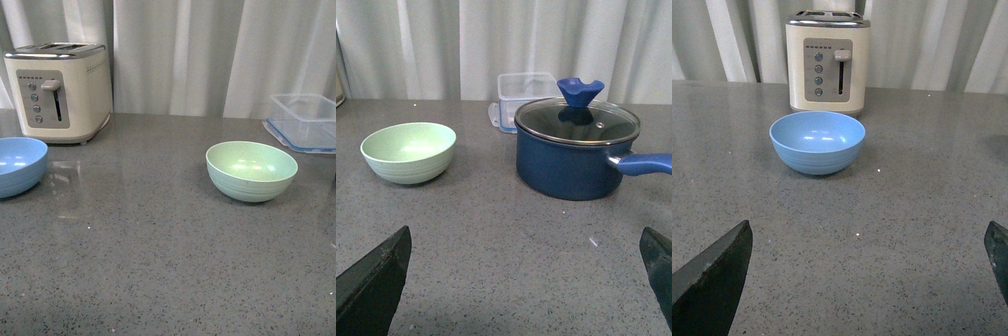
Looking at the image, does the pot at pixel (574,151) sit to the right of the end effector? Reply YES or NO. YES
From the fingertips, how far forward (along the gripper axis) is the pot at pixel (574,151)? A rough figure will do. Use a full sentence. The pot at pixel (574,151) lies ahead of the gripper tips, along the gripper axis, by 0.22 meters.
